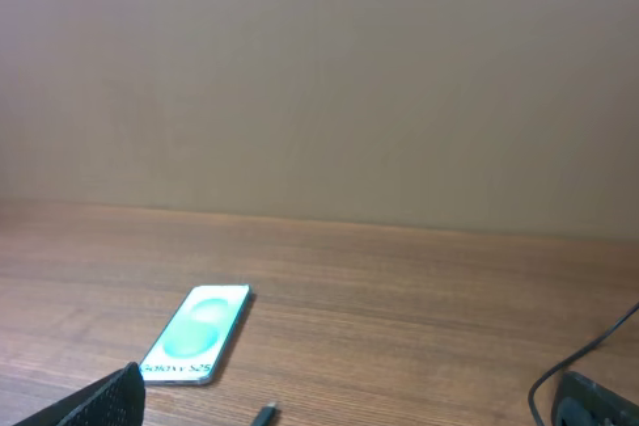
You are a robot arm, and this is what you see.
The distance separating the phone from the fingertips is three hundred twenty-one millimetres.
